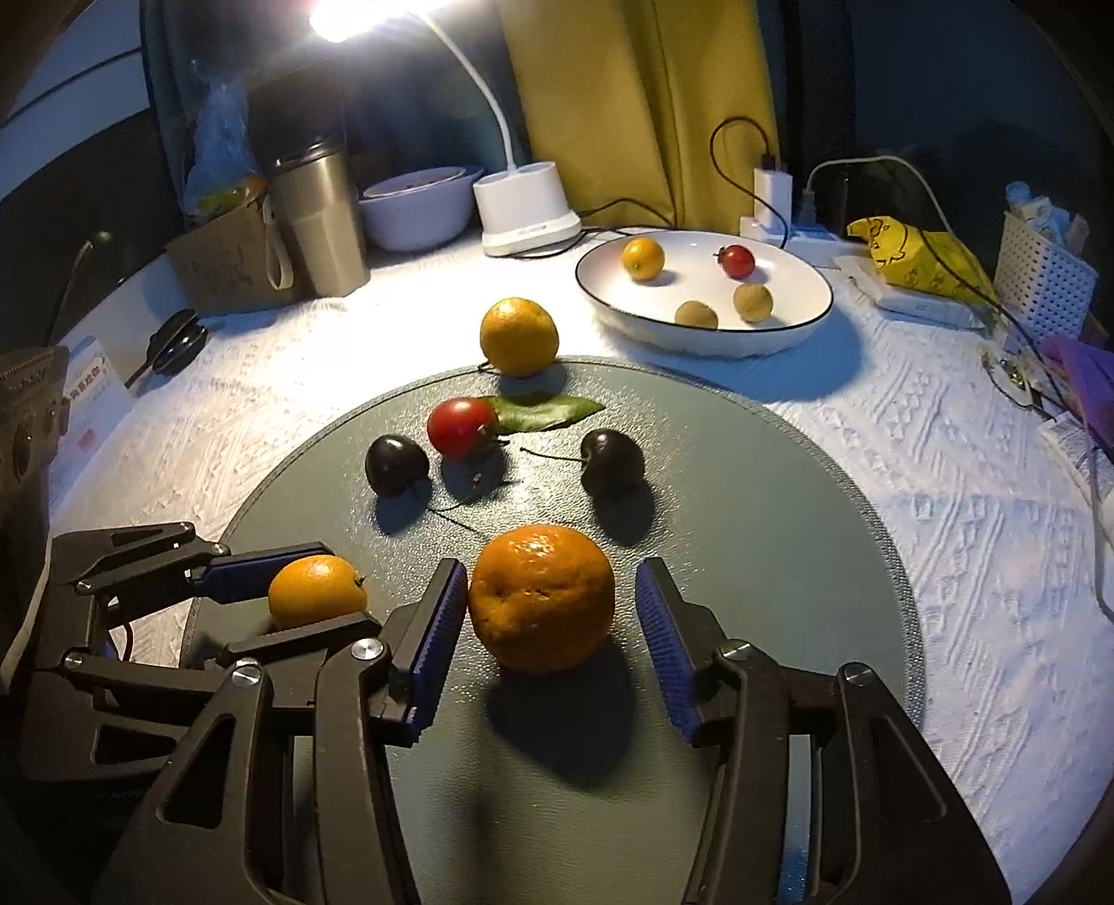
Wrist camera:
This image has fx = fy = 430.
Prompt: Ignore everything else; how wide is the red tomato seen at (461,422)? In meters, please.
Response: approx. 0.031m

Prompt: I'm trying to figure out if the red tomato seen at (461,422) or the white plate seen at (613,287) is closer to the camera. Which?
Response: the red tomato

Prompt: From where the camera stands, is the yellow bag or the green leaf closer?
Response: the green leaf

